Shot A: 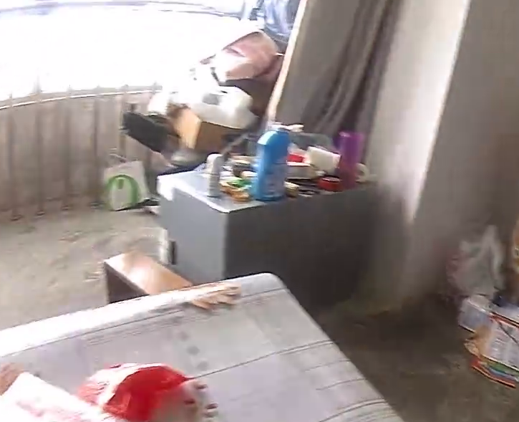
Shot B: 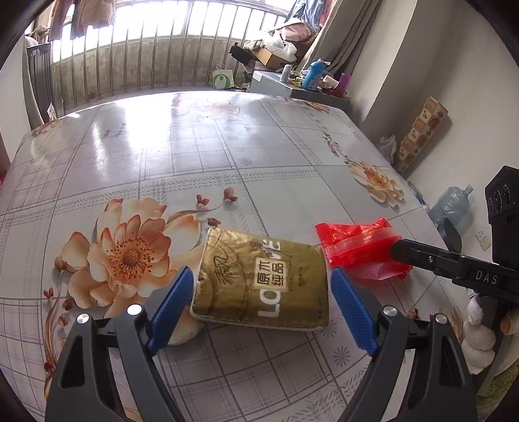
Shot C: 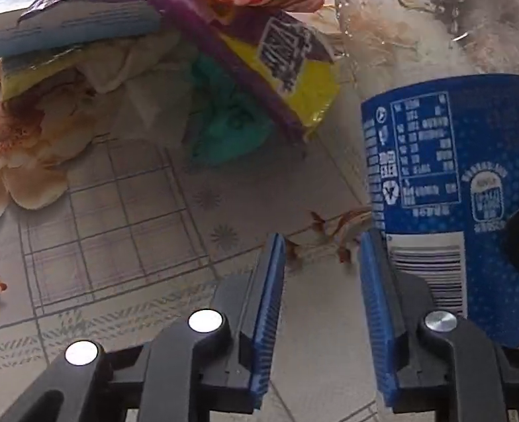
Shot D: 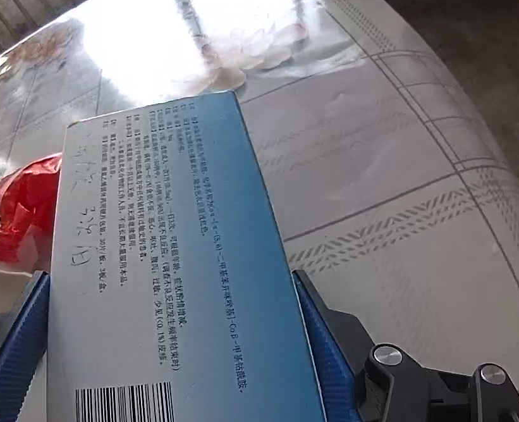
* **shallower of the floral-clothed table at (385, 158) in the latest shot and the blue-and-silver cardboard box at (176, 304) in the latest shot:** blue-and-silver cardboard box
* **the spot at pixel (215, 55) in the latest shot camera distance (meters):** 0.3
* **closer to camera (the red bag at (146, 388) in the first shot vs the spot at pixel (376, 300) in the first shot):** red bag at (146, 388) in the first shot
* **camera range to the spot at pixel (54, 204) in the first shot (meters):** 2.1
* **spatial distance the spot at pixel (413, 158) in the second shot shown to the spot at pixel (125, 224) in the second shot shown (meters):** 1.8
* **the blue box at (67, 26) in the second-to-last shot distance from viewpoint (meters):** 0.2
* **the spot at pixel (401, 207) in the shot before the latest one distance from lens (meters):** 0.1
